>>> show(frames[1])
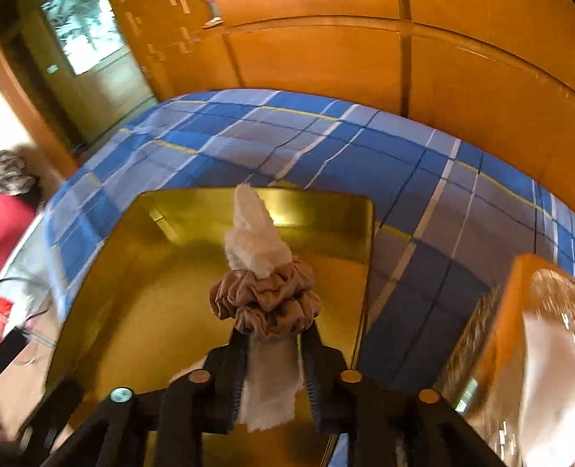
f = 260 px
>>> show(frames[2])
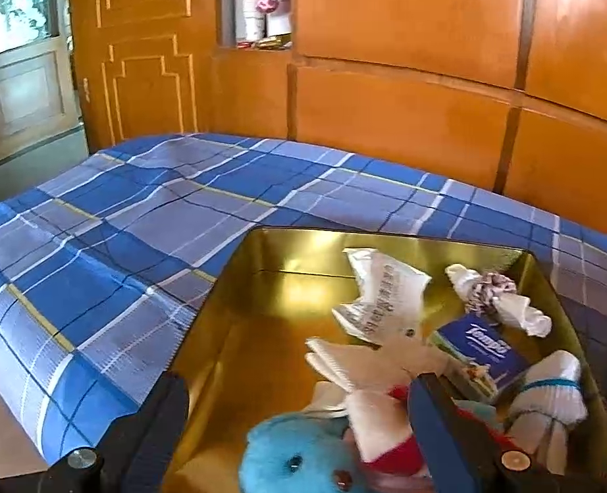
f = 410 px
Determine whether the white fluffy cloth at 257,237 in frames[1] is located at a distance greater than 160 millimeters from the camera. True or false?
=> False
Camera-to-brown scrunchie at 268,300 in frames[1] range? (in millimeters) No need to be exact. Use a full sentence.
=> The image puts the brown scrunchie at 268,300 in frames[1] at a depth of 95 millimeters.
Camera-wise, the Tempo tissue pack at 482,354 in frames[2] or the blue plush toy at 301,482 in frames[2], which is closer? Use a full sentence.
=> Of the blue plush toy at 301,482 in frames[2] and the Tempo tissue pack at 482,354 in frames[2], the one nearer the lens is the blue plush toy.
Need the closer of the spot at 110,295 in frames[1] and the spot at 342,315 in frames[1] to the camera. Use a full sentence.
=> Looking at the spot at 110,295 in frames[1] and the spot at 342,315 in frames[1], the camera sits closer to the spot at 342,315 in frames[1].
